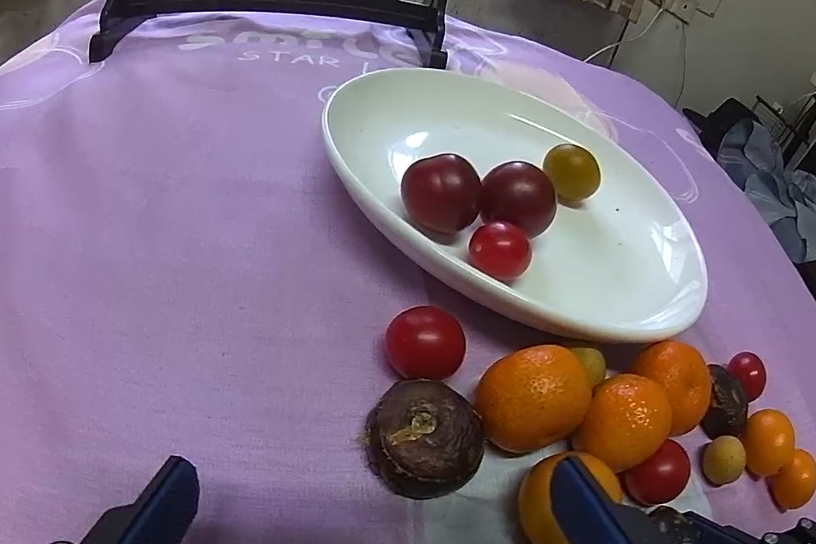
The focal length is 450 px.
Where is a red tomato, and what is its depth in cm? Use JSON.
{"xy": [425, 338], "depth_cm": 16.3}
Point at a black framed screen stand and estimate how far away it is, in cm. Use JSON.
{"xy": [131, 0], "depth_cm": 32.7}
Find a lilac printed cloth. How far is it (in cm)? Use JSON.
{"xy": [119, 266], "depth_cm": 18.0}
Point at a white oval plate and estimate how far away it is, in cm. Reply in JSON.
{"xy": [619, 269], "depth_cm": 24.5}
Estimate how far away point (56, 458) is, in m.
0.128
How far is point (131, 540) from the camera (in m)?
0.075
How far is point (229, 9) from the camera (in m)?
0.362
